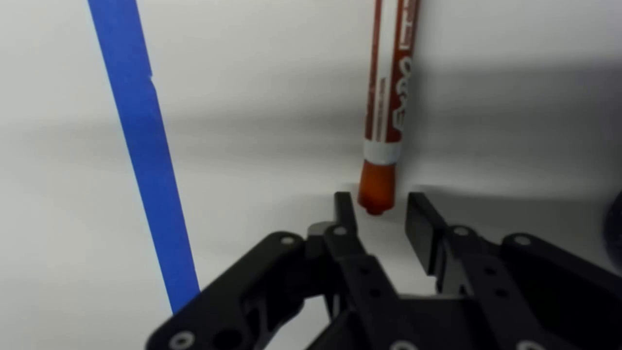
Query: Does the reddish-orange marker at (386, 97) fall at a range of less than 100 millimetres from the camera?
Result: no
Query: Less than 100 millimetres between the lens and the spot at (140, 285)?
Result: no
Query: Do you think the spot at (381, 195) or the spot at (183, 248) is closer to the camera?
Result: spot at (381, 195)
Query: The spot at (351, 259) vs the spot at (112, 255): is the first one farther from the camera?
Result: no
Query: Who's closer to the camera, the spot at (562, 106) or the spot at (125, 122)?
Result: spot at (562, 106)
